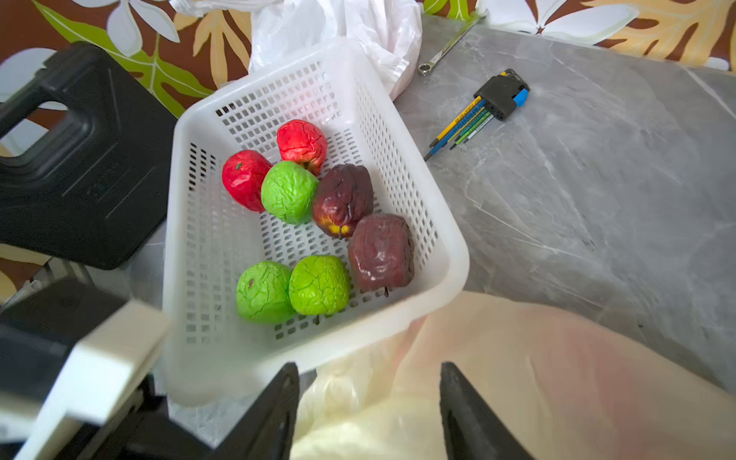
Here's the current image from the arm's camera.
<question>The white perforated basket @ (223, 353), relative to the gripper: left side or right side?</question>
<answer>left</answer>
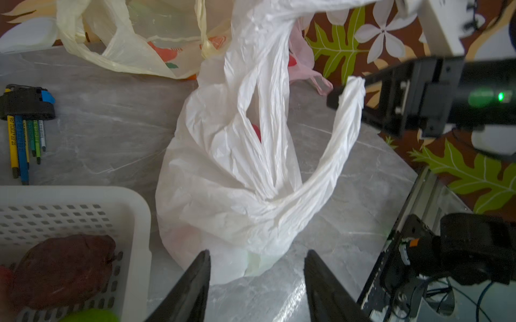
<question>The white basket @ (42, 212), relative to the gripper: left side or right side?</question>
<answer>left</answer>
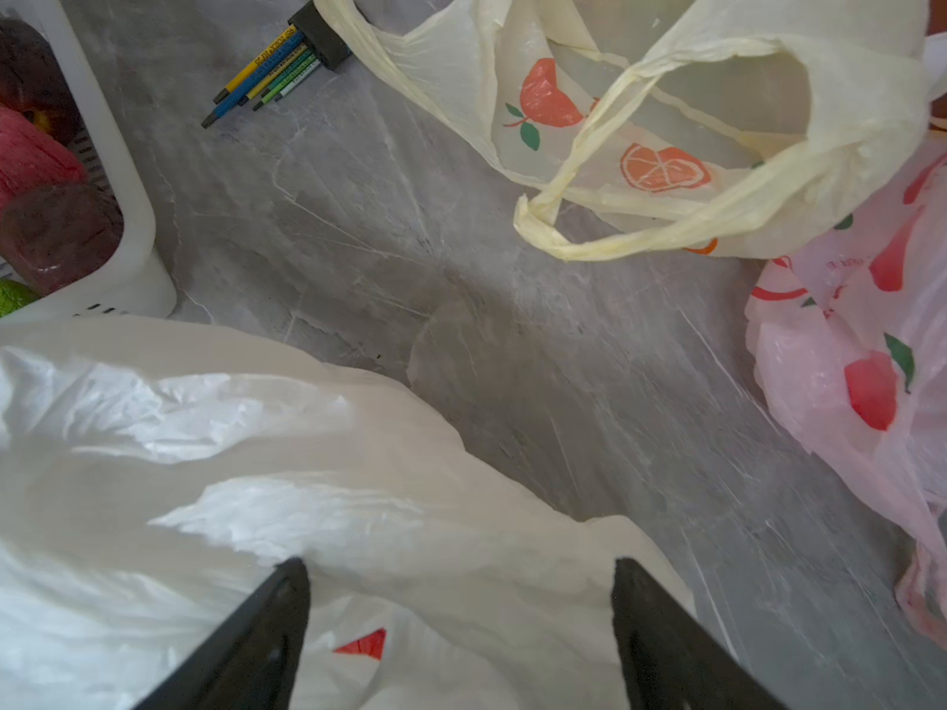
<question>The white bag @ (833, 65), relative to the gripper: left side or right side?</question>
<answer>right</answer>
